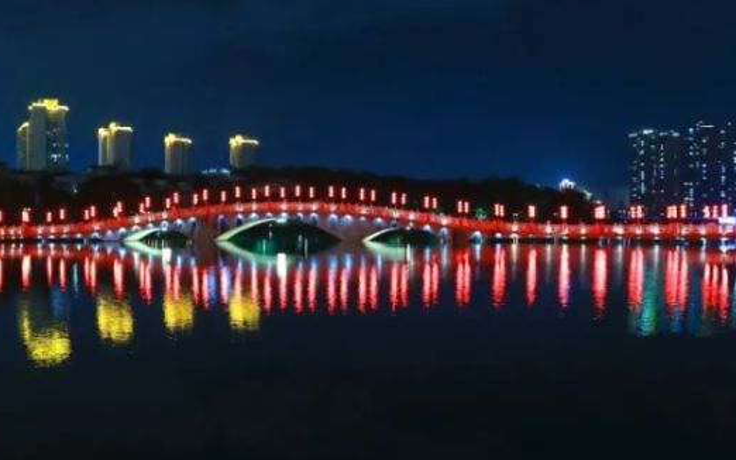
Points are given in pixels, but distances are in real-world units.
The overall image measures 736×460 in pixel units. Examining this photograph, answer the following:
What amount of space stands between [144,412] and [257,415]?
1300 millimetres

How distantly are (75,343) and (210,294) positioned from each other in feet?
39.0

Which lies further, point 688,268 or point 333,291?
point 688,268

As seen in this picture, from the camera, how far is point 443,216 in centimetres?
7755

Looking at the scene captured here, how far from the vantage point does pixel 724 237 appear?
77873 mm

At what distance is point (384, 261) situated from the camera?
53.2 m

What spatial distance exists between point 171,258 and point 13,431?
4666 cm

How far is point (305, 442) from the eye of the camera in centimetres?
1026

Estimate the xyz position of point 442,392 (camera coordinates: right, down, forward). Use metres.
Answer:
(0.92, 2.03, 13.10)

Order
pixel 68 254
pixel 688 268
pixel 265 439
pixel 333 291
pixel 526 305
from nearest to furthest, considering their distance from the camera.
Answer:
pixel 265 439 < pixel 526 305 < pixel 333 291 < pixel 688 268 < pixel 68 254

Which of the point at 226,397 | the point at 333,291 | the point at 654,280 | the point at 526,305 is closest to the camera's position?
the point at 226,397

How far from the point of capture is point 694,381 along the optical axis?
549 inches

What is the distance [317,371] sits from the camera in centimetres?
1470

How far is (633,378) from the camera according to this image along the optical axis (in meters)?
14.1

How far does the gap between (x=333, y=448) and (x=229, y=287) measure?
23114 mm

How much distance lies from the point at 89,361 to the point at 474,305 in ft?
39.1

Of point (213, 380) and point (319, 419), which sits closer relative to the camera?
point (319, 419)

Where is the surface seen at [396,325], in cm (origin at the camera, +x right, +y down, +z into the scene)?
(57, 191, 2099)

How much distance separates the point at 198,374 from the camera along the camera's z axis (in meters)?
14.4

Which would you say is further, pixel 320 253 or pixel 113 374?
pixel 320 253

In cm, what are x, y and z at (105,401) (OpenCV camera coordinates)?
(-314, 205, 1238)

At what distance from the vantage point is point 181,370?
48.3 feet

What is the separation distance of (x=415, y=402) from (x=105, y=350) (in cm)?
652
